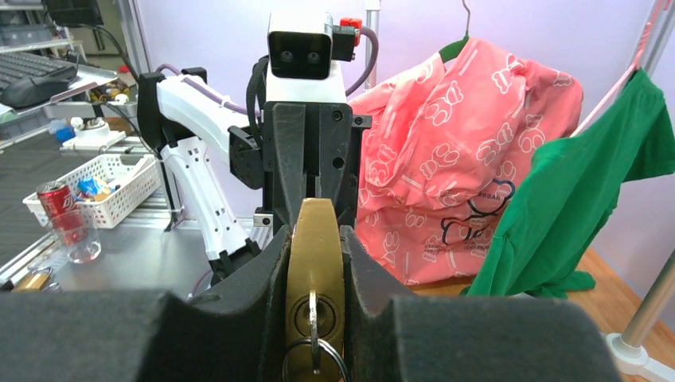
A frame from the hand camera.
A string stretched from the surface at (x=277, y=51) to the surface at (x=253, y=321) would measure 192 millimetres.
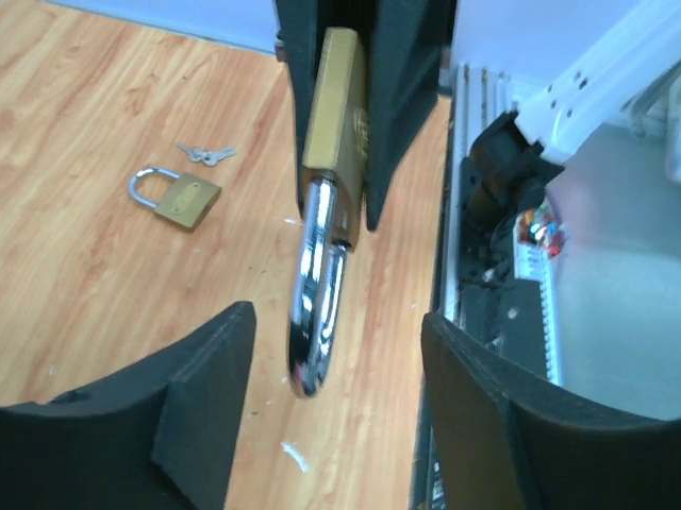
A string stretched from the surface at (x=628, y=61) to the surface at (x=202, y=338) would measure 439 millimetres.
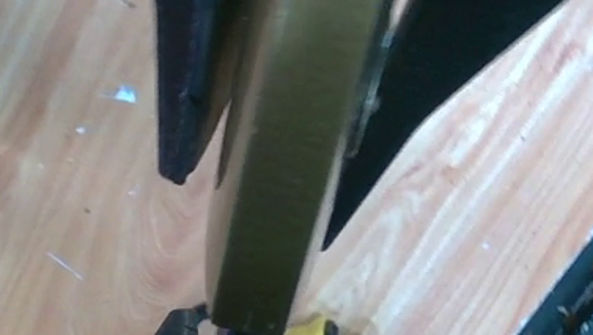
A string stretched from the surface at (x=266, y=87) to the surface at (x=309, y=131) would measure 6 millimetres.
